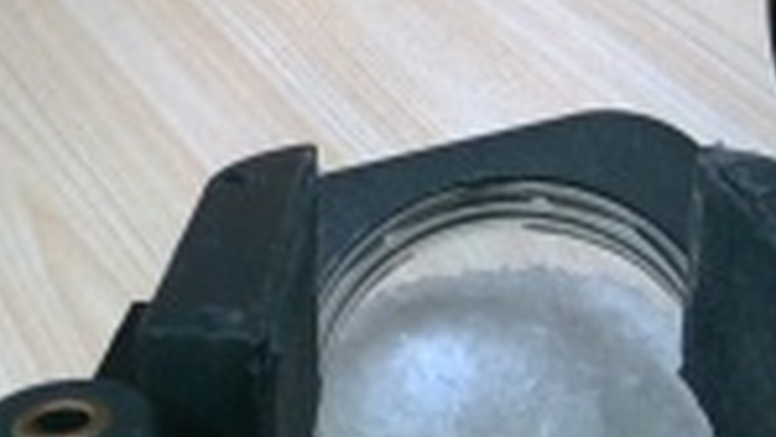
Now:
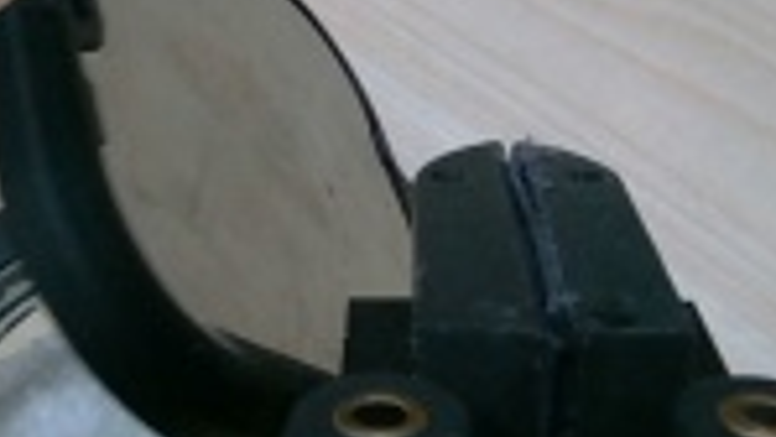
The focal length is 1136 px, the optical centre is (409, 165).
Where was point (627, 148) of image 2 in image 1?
out of view
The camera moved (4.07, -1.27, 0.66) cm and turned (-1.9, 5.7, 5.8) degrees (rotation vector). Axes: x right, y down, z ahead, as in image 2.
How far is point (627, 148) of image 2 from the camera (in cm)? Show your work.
Same point in image 1: out of view, so can't triangulate
Depth by eye: about 25.8 cm
